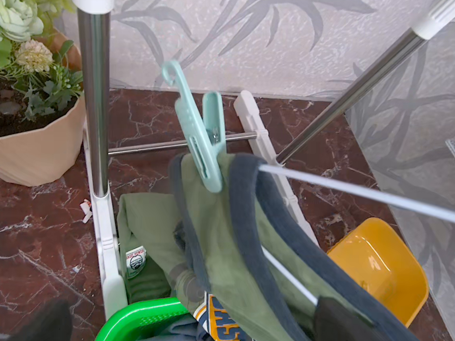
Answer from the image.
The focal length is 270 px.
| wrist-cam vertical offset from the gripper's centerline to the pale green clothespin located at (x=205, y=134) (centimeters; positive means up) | +3.1 |
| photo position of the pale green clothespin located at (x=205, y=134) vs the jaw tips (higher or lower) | higher |
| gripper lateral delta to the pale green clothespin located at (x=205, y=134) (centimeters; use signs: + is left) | -0.8 |
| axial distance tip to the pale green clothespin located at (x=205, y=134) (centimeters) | 8.4 |
